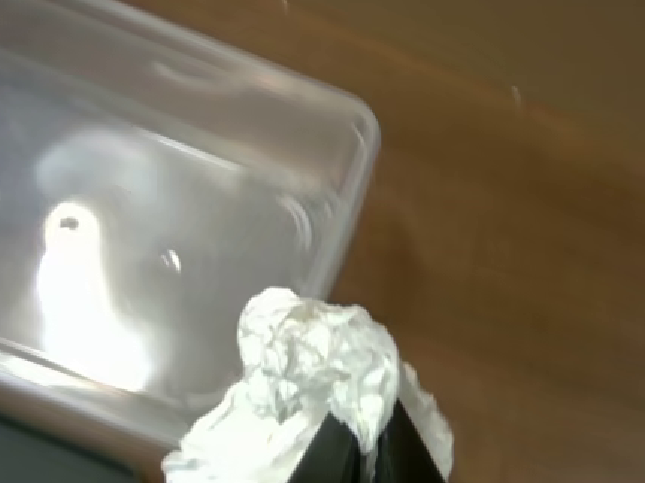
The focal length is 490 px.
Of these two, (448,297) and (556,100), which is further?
(556,100)

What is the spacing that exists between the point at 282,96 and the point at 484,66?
0.217 m

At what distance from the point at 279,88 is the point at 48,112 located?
190 mm

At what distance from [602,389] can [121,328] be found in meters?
0.314

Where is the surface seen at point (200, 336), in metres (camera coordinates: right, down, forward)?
(-0.073, 0.058, 0.302)

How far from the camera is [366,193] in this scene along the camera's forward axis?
1.167 feet

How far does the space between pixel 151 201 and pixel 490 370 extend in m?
0.251

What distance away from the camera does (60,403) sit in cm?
28.1

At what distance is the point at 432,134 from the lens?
384 millimetres

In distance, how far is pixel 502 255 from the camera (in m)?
0.345

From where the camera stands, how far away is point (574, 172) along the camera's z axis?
0.382m

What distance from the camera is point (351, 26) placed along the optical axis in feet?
1.382

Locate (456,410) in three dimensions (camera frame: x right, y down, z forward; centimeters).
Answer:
(8.5, 10.7, 29.7)

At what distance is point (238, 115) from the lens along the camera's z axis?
0.306 meters

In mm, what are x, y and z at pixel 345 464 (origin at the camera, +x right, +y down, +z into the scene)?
(3, 31, 66)

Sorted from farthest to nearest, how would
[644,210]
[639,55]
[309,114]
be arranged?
[644,210] → [639,55] → [309,114]

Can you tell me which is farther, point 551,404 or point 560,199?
point 560,199

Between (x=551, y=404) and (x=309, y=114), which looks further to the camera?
(x=551, y=404)

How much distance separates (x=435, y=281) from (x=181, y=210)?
0.179 metres

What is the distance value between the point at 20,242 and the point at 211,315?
0.413 ft

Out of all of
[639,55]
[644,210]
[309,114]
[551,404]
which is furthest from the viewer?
[644,210]

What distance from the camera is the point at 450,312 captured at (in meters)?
0.324

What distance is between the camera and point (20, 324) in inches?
11.69
